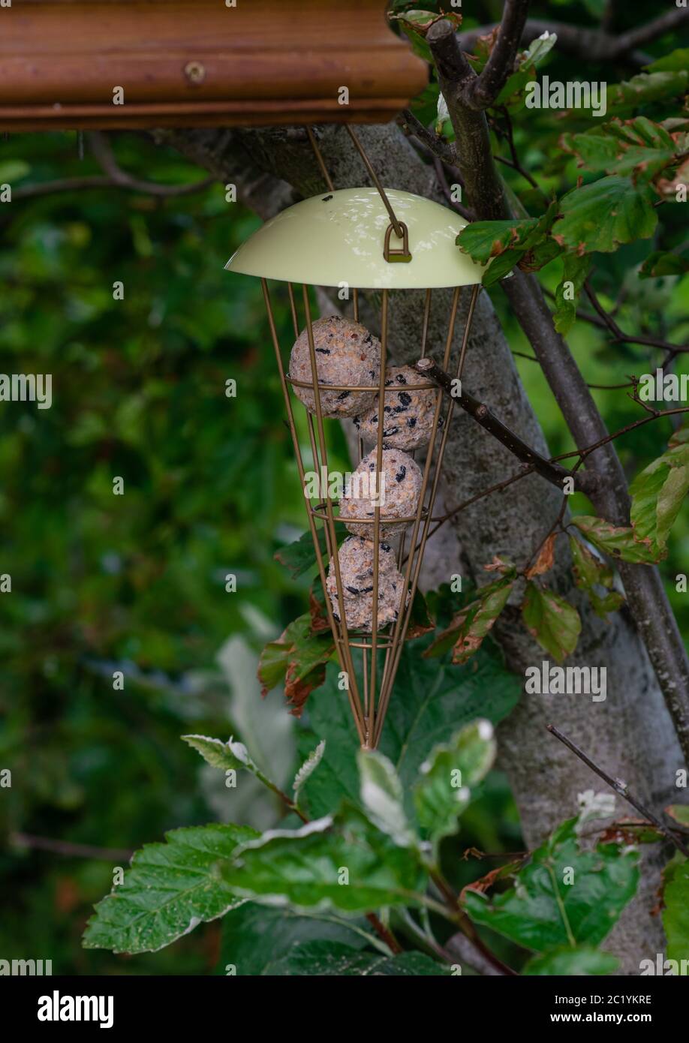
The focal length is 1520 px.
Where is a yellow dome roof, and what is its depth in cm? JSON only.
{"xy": [359, 244], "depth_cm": 93.2}
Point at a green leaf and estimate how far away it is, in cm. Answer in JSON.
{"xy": [407, 719], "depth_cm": 116.8}
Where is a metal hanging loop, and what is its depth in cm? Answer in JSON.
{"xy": [381, 191], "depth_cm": 93.4}
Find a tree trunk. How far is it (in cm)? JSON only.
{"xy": [494, 519], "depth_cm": 112.3}
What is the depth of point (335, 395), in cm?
98.1
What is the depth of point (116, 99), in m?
0.873
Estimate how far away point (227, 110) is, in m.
0.880
